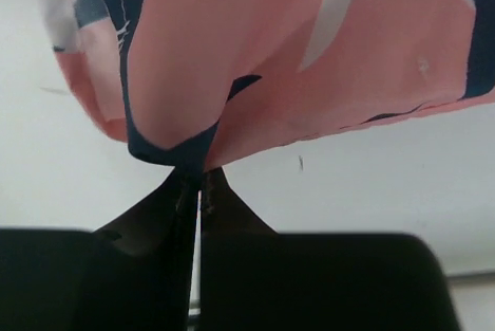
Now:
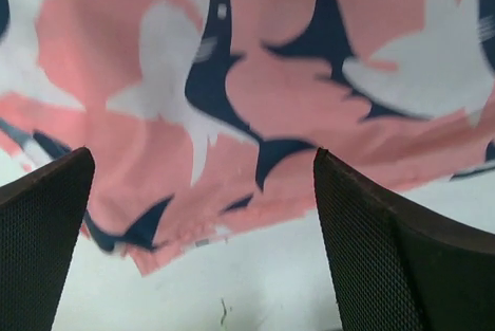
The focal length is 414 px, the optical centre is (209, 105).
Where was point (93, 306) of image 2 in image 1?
hidden
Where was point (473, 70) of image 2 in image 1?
out of view
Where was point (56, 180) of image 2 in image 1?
on the gripper
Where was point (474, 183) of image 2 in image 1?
out of view
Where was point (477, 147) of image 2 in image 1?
out of view
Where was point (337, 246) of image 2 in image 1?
on the gripper
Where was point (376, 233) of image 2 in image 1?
on the gripper
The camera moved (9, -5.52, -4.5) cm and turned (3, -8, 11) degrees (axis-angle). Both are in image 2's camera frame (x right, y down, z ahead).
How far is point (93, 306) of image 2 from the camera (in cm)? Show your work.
Same point in image 1: hidden, so can't triangulate
Depth by eye ≈ 34.1 cm
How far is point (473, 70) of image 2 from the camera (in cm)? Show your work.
Same point in image 1: out of view, so can't triangulate
Depth by eye ≈ 21.3 cm
